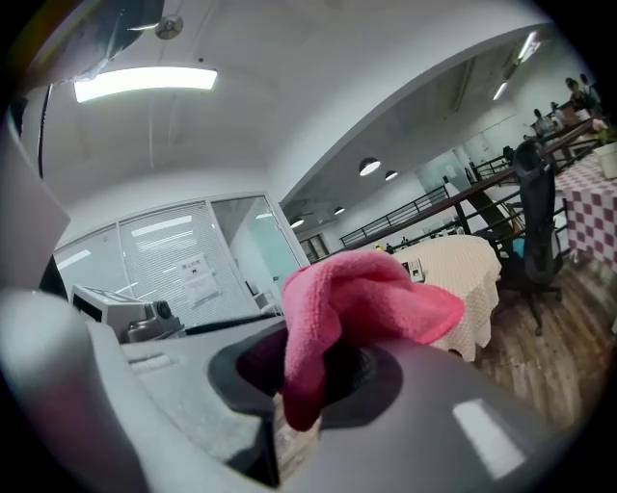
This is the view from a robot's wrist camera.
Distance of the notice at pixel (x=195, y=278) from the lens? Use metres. approximately 1.467 metres
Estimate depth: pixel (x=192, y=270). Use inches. approximately 58.1 inches
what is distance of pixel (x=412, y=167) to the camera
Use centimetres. approximately 558.4 centimetres
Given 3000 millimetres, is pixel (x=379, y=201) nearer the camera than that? no
